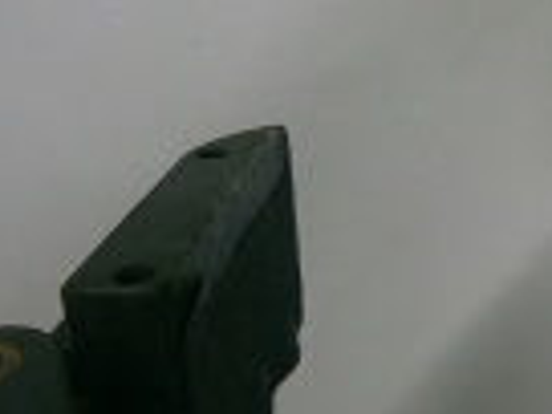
The surface at x=42, y=6 is less than 7 cm from camera, true?
Answer: no
Estimate how far the surface at x=213, y=241 lies from the surface at x=428, y=184 in the physical scene. Report lengths in cm.
Answer: Looks like 7.5 cm.
Please tell me the depth of the surface at x=367, y=71 as seen from the camera. Report lengths in cm.
Answer: It's about 16.2 cm away.
From the surface at x=261, y=46, how far is the surface at x=253, y=318? Report lengths in cm.
Answer: About 8.4 cm, straight-line.
From where this photo was taken, how far away is the surface at x=213, y=241? Report lengths in cm.
Answer: About 8.6 cm from the camera.
The surface at x=54, y=265 and the surface at x=42, y=6: distance? Report lengths in cm.
Answer: 5.0 cm
What's the camera's distance to the surface at x=54, y=265? Report lengths in cm.
Answer: The camera is 16.1 cm from the surface at x=54, y=265.
What depth does the camera see the surface at x=261, y=46 at? Report lengths in cm.
Answer: Depth: 16.7 cm.
